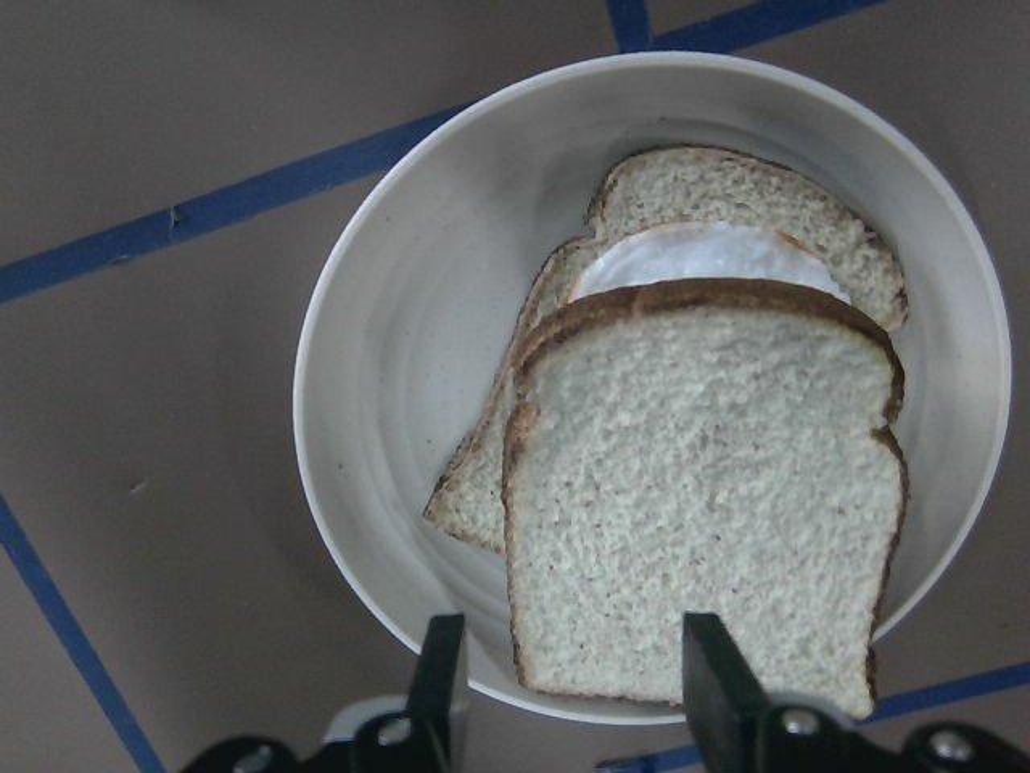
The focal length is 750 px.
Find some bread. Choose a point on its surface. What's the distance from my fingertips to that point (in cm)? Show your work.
Where the fingertips would meet: pixel (573, 656), depth: about 16.0 cm
Bread: pixel (702, 459), depth: about 19.1 cm
Ahead = object depth - fingertip depth = 19.1 - 16.0 = 3.1 cm
Right of the fingertips: about 3.5 cm
Down from the fingertips: about -3.9 cm
Distance = sqrt(ahead^2 + right^2 + down^2) = sqrt(3.1^2 + 3.5^2 + (-3.9)^2) = 6.1 cm
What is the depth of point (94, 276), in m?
0.22
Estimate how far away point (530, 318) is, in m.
0.21
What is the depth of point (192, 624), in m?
0.26
